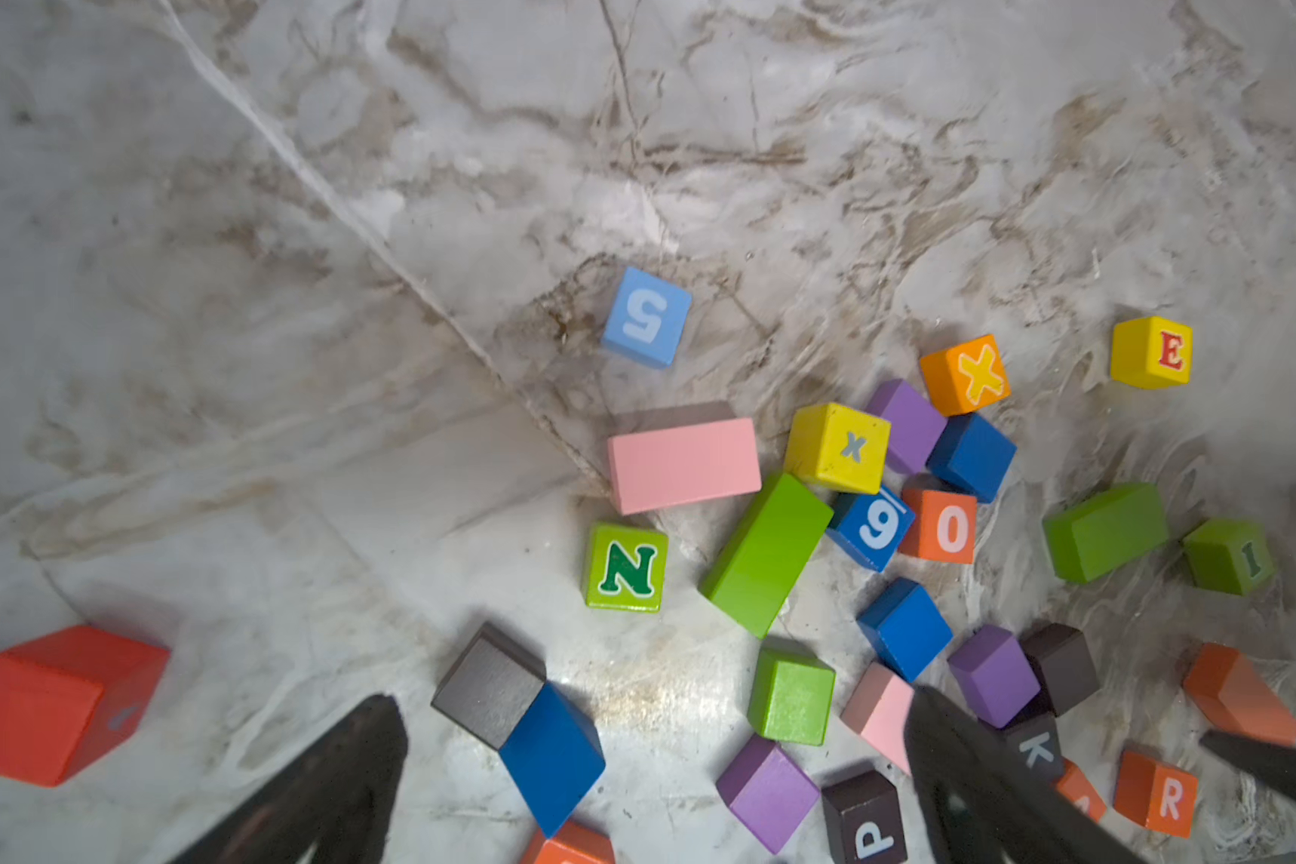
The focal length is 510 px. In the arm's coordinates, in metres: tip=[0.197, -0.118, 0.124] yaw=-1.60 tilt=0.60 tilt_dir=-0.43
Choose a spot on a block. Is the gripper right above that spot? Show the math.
Block: pixel (749, 582)
Where the gripper would land: (585, 588)
Offset right in the image ≈ 0.068 m
Offset up in the image ≈ -0.002 m
Image right, in the arm's axes = (cos(yaw), sin(yaw)) = (cos(-1.60), sin(-1.60)) = (-0.029, -1.000)
Image up, in the arm's axes = (-sin(yaw), cos(yaw)) = (1.000, -0.029)
Move = offset right × image right + offset up × image up = 0.068 × (-0.029, -1.000) + (-0.002) × (1.000, -0.029) = (-0.004, -0.068) m
Goal = tip + move = (0.197, -0.118) + (-0.004, -0.068) = (0.193, -0.186) m
Length of the move = √((-0.004)² + (-0.068)²) = 0.068 m
Lined up (within 0.02 m)? 0.068 ≥ 0.02, so no
